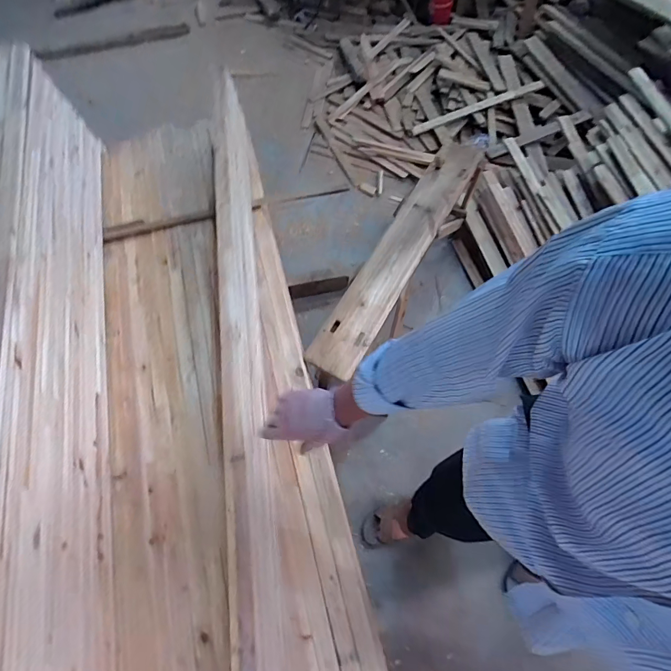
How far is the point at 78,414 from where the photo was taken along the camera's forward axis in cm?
94.1

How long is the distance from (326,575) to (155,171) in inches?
57.83

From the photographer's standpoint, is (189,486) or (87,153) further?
(87,153)

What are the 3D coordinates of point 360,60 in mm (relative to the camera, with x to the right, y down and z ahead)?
(142, -1573, 2371)

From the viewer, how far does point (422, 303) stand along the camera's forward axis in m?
1.723

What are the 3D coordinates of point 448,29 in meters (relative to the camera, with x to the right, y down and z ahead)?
(0.593, -1.599, 2.167)

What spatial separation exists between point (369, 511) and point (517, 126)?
6.028ft

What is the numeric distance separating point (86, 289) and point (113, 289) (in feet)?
0.452

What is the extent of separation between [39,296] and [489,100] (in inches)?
78.03

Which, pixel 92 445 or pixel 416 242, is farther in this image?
pixel 416 242

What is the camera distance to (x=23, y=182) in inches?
42.19

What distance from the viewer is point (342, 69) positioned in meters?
2.389

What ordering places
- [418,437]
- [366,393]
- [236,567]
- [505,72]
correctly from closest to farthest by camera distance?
[366,393] < [236,567] < [418,437] < [505,72]

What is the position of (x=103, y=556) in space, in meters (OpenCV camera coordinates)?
(-0.501, 0.476, 0.893)

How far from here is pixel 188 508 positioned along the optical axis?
0.971 meters

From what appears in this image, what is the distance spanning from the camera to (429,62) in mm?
2056

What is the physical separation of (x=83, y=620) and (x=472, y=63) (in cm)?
253.7

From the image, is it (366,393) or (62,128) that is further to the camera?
(62,128)

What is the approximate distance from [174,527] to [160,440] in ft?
0.703

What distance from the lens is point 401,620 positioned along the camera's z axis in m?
1.222

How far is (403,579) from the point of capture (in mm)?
1254

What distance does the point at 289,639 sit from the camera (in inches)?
33.42

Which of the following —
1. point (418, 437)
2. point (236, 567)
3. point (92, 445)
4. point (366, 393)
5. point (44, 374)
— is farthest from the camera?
point (418, 437)
